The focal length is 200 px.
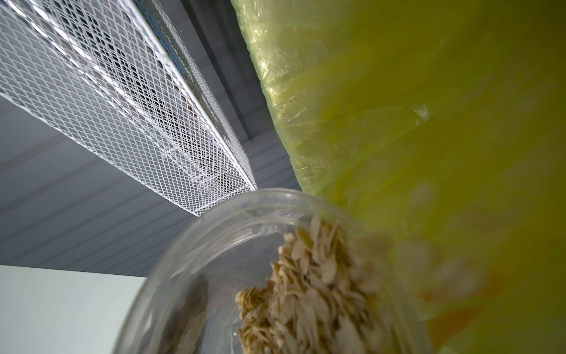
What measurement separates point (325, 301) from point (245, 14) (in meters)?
0.150

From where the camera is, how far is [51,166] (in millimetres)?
312

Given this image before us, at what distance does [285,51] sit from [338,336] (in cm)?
14.2

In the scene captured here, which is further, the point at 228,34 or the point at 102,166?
the point at 102,166

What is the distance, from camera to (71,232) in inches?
17.39

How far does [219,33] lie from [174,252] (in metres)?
0.274

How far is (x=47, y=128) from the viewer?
27.1cm

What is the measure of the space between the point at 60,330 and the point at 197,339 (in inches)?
29.03

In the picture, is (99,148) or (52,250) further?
(52,250)

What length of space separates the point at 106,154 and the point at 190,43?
0.164 m

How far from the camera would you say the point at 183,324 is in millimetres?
73

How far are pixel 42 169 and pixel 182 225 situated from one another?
0.328 meters

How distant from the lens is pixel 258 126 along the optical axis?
1.328 ft

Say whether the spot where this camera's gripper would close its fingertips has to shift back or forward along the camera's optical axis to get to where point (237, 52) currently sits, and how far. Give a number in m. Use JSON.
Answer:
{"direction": "forward", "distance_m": 0.190}

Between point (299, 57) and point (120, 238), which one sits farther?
point (120, 238)

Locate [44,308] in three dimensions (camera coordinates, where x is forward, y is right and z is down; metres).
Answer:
(0.483, -0.558, 0.305)

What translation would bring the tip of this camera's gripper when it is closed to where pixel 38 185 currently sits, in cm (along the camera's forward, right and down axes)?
(23.4, -39.3, -3.3)

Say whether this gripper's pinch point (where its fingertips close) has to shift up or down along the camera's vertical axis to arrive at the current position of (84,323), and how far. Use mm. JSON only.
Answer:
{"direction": "down", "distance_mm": 329}

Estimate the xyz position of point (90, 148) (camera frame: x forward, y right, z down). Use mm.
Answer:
(173, -160, -21)

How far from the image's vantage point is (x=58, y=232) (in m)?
0.428

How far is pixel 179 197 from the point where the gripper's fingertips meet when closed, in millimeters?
239

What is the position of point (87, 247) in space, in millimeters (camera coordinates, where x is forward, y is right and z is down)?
(500, -470, 172)

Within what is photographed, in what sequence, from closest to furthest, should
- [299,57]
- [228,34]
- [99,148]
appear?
[299,57]
[99,148]
[228,34]

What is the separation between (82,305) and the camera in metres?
0.549

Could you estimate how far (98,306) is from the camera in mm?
584

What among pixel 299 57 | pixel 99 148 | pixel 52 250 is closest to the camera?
pixel 299 57

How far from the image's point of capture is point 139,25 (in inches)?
4.69
